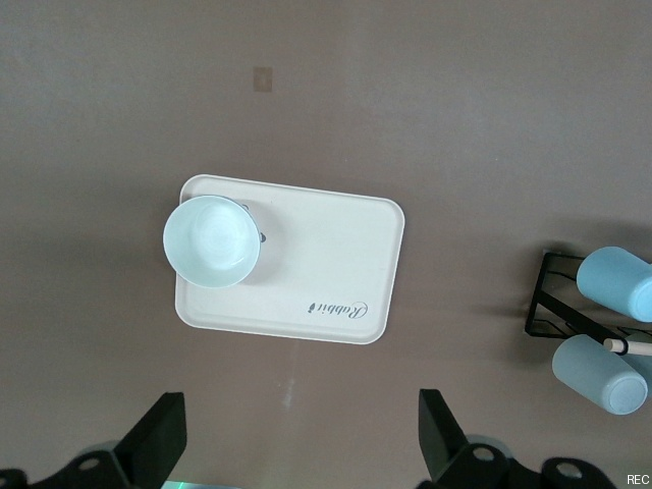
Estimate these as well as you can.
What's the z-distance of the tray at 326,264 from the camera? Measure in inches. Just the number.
22.3
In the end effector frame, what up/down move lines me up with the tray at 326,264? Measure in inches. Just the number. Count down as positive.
-0.2
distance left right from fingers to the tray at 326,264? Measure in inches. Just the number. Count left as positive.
-0.2
